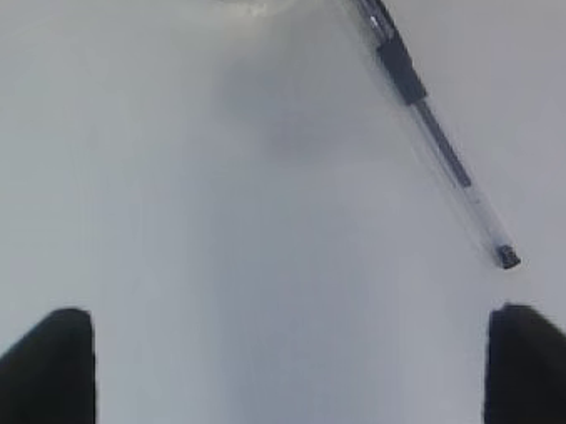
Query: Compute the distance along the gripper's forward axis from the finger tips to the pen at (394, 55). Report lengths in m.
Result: It's 0.250 meters.
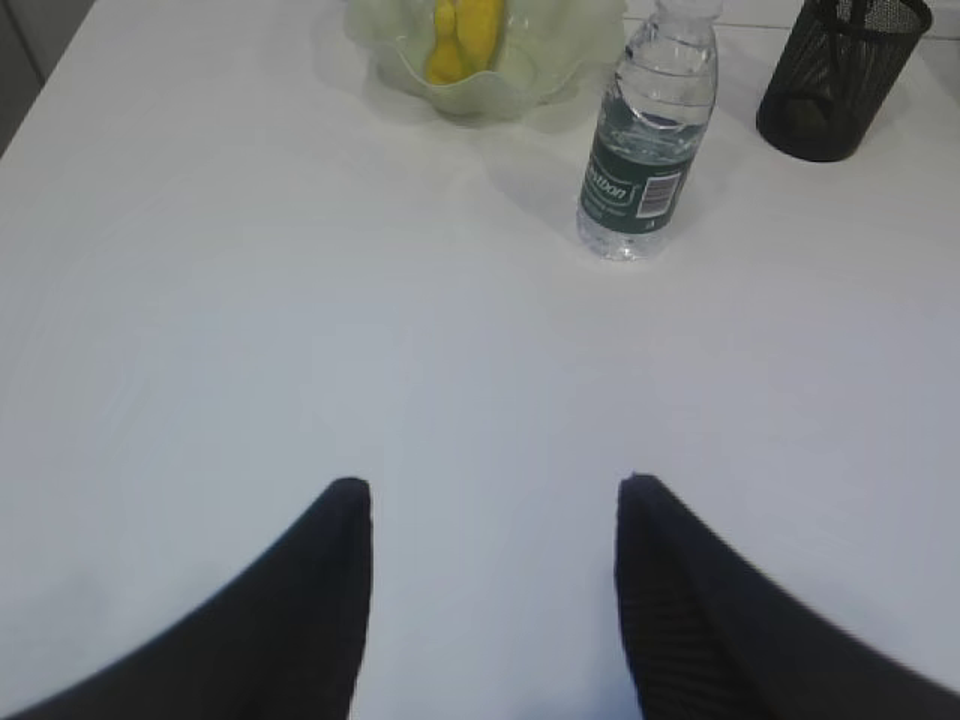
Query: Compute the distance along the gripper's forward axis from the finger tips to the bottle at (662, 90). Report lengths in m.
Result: It's 0.303 meters.
